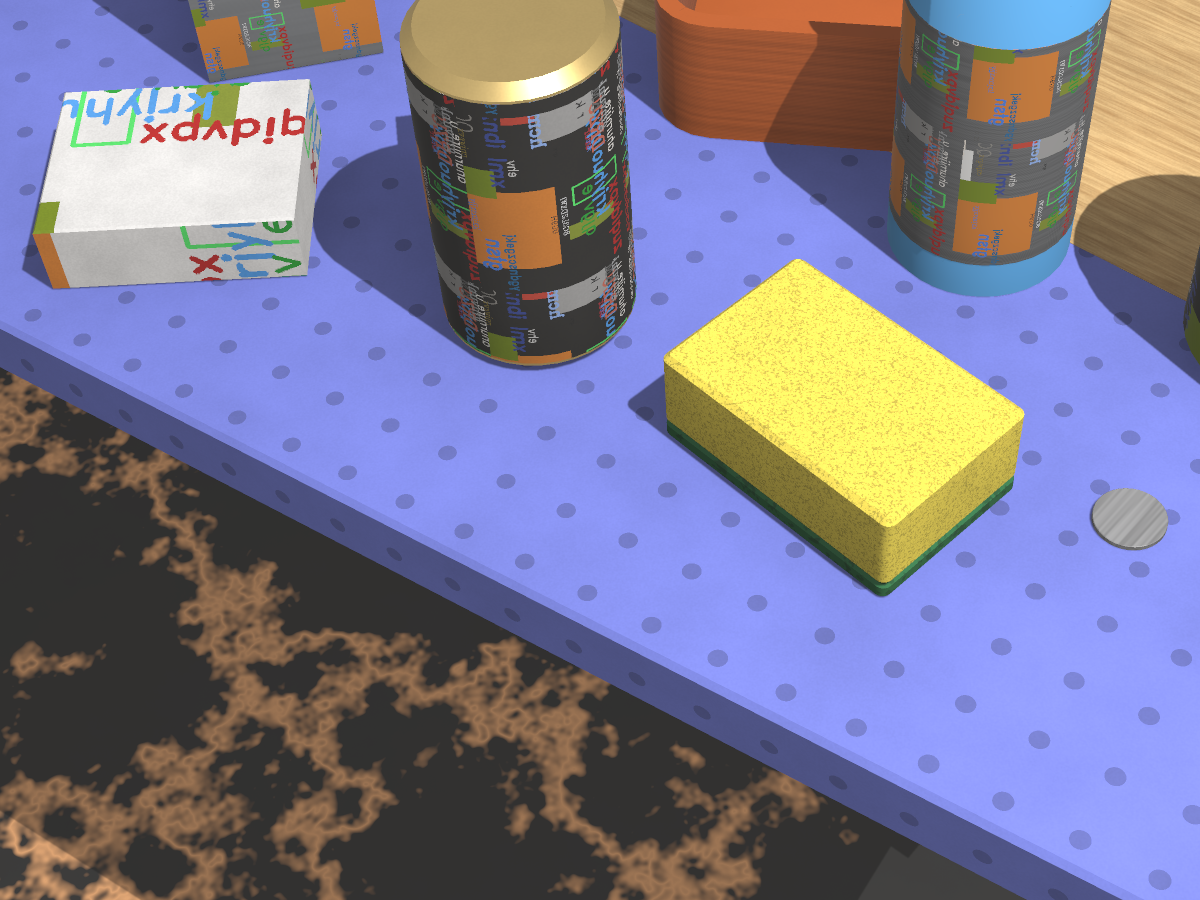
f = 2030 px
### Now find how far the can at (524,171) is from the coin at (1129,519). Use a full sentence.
The actual distance between the coin at (1129,519) and the can at (524,171) is close to 213 millimeters.

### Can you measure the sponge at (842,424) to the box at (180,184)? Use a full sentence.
The Euclidean distance from the sponge at (842,424) to the box at (180,184) measures 253 millimeters.

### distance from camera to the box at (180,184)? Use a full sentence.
Along the camera's viewing axis, the box at (180,184) is 703 millimeters out.

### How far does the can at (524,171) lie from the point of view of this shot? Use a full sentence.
Relative to the camera, the can at (524,171) sits at a depth of 606 millimeters.

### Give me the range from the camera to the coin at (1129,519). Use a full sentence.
The estimated depth of the coin at (1129,519) from the camera is 622 millimeters.

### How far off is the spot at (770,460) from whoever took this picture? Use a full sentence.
The spot at (770,460) has a depth from the camera of 613 millimeters.

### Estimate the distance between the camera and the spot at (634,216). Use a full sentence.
The camera sees the spot at (634,216) at a depth of 721 millimeters.

